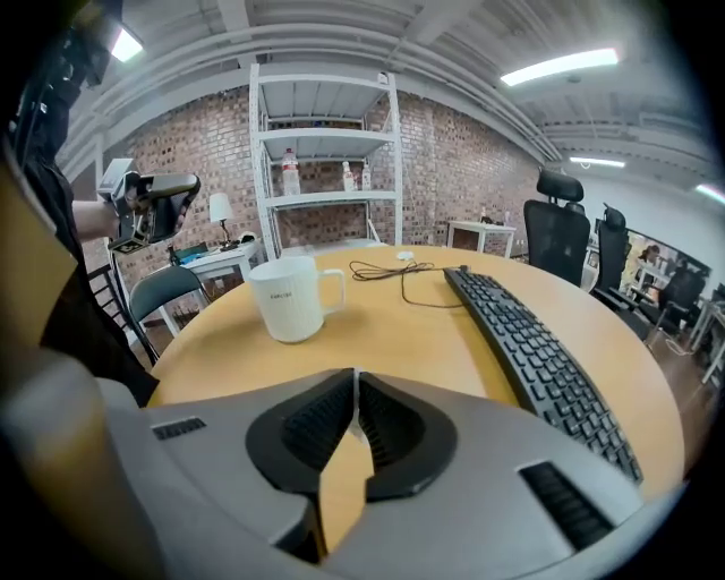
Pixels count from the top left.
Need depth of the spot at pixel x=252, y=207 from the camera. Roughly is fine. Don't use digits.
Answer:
one thousand three hundred forty-nine millimetres
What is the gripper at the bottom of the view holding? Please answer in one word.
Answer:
Nothing
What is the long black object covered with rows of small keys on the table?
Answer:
It is a computer keyboard.
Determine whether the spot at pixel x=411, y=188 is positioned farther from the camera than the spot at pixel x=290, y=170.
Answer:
yes
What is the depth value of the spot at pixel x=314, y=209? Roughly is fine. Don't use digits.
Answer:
one thousand five hundred eight millimetres
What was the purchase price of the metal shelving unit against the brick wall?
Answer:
The purchase price of the shelving unit cannot be determined from the photo.
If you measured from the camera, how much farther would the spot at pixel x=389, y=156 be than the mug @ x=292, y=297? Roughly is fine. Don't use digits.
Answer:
one thousand three hundred eleven millimetres
